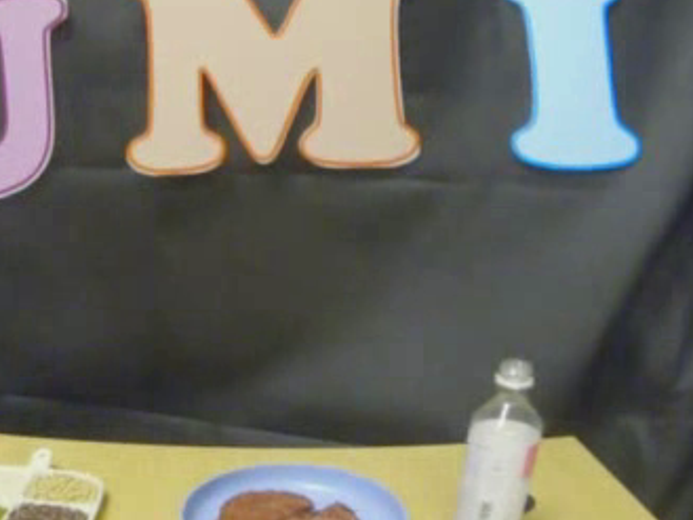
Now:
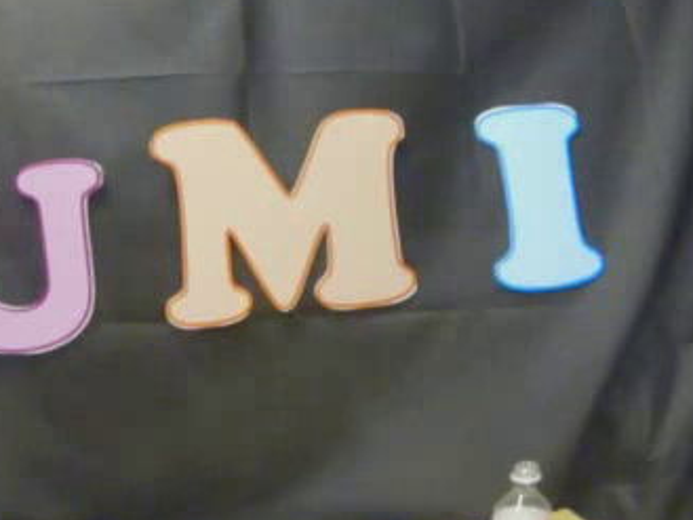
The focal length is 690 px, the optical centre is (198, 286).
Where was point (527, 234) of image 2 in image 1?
[552, 105]
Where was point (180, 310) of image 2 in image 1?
[143, 153]
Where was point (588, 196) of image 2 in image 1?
[626, 75]
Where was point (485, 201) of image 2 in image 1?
[505, 63]
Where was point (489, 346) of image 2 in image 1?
[500, 230]
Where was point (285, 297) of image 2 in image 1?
[264, 148]
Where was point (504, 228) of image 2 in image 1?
[525, 95]
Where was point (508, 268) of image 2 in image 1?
[527, 140]
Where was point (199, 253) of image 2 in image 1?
[167, 91]
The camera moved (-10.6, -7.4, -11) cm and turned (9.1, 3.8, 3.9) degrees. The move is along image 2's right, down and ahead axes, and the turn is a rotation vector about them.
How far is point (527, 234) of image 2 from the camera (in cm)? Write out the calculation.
Same point in image 1: (552, 105)
Lens distortion: too large to triangulate
Depth: about 94.1 cm
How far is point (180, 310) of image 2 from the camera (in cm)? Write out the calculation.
Same point in image 1: (143, 153)
Lens distortion: too large to triangulate
Depth: about 97.4 cm
